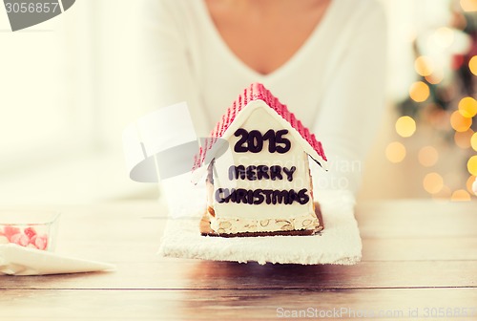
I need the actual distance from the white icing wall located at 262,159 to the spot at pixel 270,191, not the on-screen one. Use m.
0.04 meters.

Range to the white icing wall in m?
1.19 meters.

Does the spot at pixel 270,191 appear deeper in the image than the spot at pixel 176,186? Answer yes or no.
No.

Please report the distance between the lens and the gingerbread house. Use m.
1.20 meters.

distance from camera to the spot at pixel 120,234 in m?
1.41 meters.

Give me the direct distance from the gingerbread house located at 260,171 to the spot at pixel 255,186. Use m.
0.02 meters.

